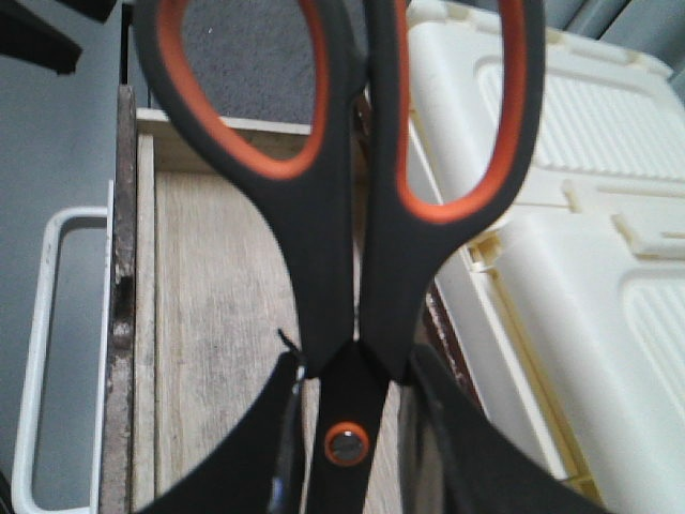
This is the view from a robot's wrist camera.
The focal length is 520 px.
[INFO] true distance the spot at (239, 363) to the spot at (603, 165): 10 inches
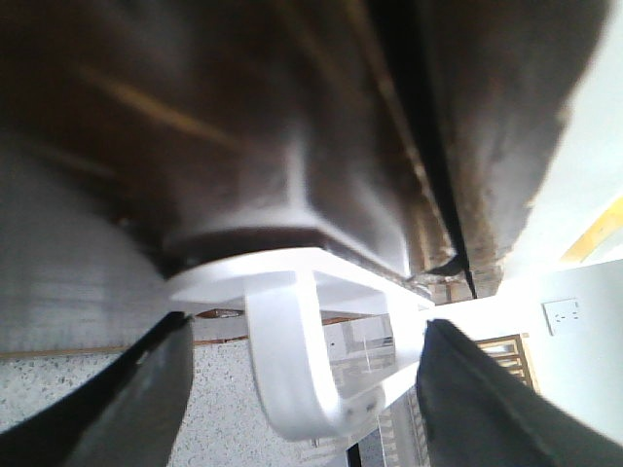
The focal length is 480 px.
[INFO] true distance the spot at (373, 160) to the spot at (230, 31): 1 inch
